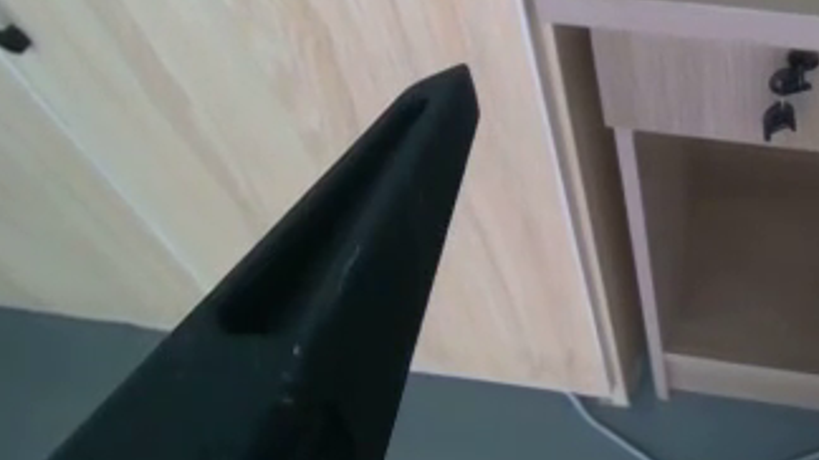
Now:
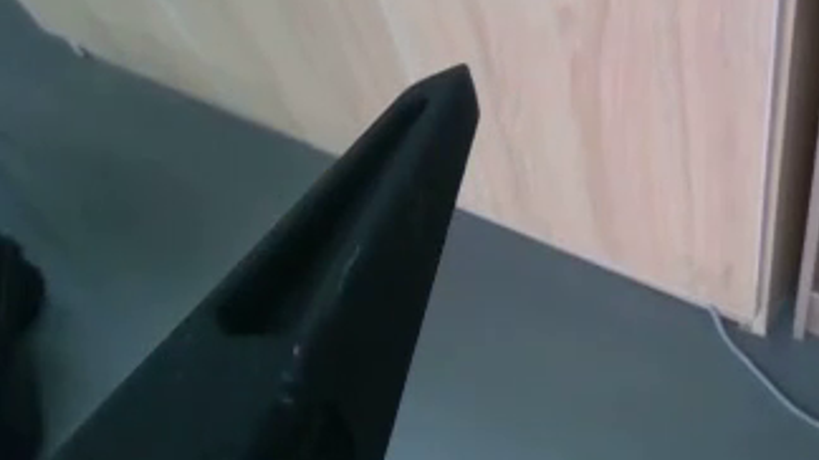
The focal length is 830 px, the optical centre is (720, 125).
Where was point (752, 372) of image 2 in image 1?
[621, 448]
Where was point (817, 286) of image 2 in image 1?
[668, 348]
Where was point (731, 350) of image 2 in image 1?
[596, 429]
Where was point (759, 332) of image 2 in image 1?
[621, 403]
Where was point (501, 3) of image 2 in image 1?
[235, 139]
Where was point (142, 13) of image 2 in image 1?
out of view
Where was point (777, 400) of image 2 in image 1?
out of view
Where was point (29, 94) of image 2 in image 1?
out of view
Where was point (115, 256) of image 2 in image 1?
out of view
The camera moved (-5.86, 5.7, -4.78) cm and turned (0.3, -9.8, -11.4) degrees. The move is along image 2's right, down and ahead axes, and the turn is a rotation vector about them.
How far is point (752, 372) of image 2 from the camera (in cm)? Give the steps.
Match in image 1: (621, 448)
Lens distortion: small
Corrected for the turn = (621, 448) rotated by (-0.3, 9.8, 11.4) degrees = (701, 437)
Parallax in y = 437 - 372 = 65 px
Pixels from centre = 437 - 125 = 312 px
Depth = (focal length · move down - pixels from centre · move ahead) / parallax = (830 · 5.7 - 312 · (-4.78)) / 65 = (4731 - (-1491.36)) / 65 = 6222.36 / 65 = 95.7 cm
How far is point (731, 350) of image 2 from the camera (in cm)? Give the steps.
Match in image 1: (596, 429)
Lens distortion: small
Corrected for the turn = (596, 429) rotated by (-0.3, 9.8, 11.4) degrees = (681, 413)
Parallax in y = 413 - 350 = 63 px
Pixels from centre = 413 - 125 = 288 px
Depth = (focal length · move down - pixels from centre · move ahead) / parallax = (830 · 5.7 - 288 · (-4.78)) / 63 = (4731 - (-1376.64)) / 63 = 6107.64 / 63 = 96.9 cm
